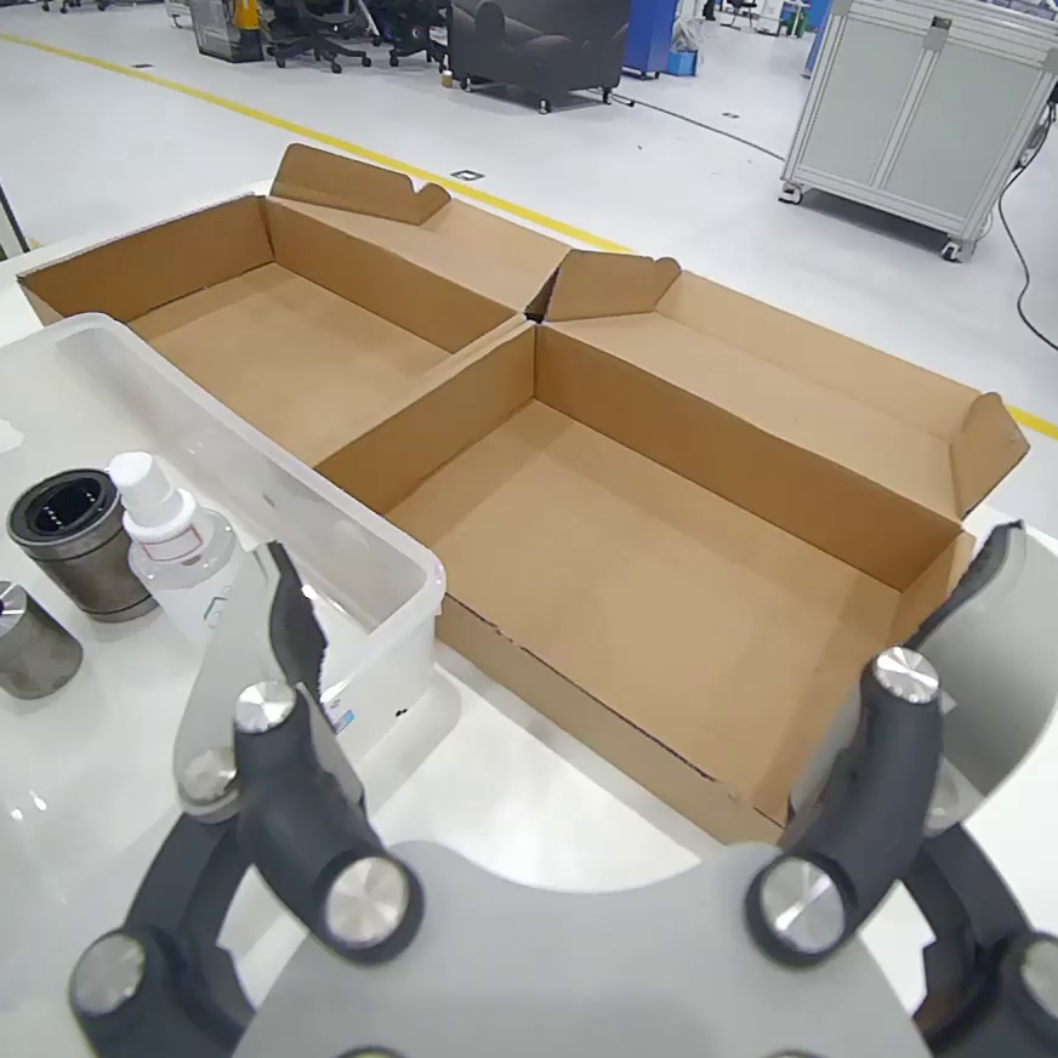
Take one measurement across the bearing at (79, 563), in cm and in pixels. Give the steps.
Physical size: about 7.9 cm
Endpoints: (52, 476), (97, 619)
Apparent size = sqrt((97 - 52)^2 + (619 - 476)^2) = 150 px
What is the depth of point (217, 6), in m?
3.60
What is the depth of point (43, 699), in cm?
28.4
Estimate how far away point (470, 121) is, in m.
3.22
